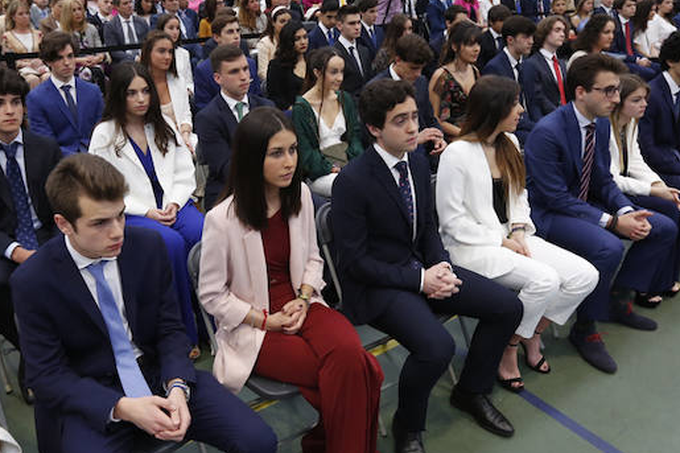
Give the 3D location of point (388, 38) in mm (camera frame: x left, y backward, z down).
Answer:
(-451, -5599, -1813)

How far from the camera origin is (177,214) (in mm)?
3449

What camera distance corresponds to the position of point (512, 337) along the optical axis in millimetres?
3336

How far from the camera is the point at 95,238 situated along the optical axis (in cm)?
191

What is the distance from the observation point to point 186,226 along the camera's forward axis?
11.0 ft

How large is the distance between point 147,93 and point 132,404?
6.75 feet

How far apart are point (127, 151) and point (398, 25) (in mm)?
3114

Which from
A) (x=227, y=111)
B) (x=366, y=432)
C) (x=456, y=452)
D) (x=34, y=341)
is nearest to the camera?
(x=34, y=341)

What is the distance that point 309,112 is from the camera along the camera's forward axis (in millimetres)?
4134

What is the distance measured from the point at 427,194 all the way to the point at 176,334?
143 cm

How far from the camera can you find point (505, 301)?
288 cm

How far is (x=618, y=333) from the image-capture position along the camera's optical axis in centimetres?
390

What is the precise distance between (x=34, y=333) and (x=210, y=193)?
1975mm

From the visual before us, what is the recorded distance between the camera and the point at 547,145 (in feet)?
12.1

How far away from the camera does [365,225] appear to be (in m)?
2.78

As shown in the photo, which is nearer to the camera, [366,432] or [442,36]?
[366,432]

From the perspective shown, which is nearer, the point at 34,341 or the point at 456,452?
the point at 34,341

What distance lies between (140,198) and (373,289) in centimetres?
156

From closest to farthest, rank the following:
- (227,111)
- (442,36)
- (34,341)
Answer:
(34,341) → (227,111) → (442,36)

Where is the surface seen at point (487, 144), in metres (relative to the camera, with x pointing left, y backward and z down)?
(-0.80, -3.26, -0.45)

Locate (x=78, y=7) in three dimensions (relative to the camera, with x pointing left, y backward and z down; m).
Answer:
(3.08, -6.44, -2.58)

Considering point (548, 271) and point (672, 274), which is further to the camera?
point (672, 274)

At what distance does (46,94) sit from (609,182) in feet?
12.9
